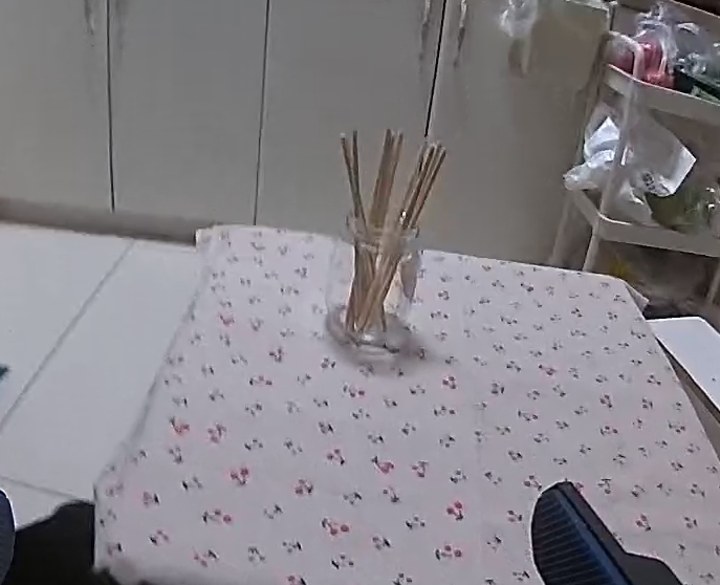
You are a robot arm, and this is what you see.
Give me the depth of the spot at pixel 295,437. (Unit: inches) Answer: 19.5 inches
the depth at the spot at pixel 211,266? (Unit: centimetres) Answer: 69.0 centimetres
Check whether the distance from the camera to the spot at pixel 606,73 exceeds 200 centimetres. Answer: no
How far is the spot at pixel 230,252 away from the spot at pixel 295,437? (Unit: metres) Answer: 0.294 metres
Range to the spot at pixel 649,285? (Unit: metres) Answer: 1.331 metres
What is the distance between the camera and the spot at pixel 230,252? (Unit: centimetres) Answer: 72.1 centimetres
